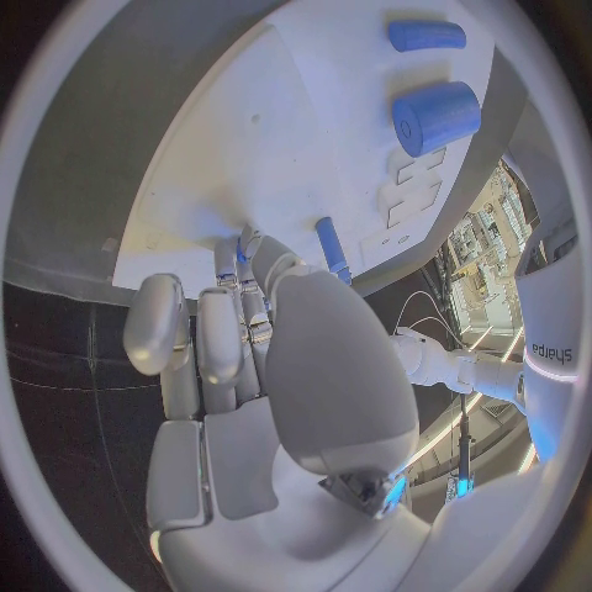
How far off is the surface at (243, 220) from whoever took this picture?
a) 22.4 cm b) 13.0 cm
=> b
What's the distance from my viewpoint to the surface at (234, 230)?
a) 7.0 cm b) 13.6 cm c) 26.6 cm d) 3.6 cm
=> b
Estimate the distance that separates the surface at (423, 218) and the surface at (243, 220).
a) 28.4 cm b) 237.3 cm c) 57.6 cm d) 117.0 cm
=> a
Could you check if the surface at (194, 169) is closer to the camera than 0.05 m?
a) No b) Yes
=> a
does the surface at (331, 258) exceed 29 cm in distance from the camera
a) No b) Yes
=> a
